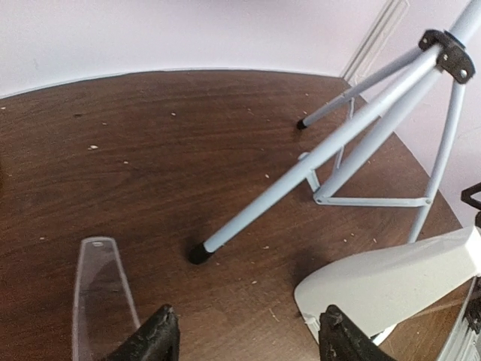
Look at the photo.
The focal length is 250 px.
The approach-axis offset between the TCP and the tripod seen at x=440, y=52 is 112 mm.
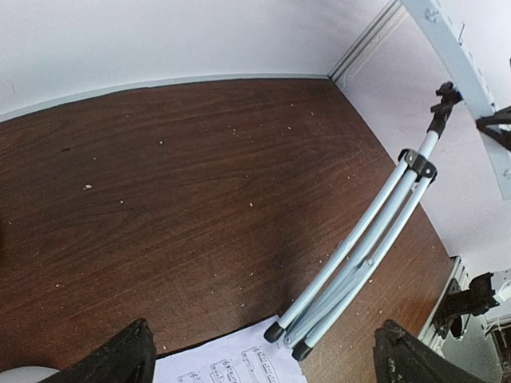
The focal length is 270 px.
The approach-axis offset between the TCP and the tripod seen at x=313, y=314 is 162 mm.
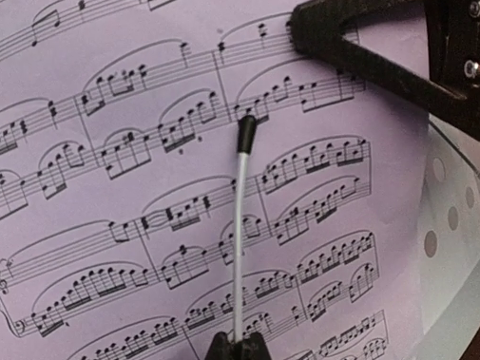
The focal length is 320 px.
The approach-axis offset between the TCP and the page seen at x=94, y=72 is 25 mm.
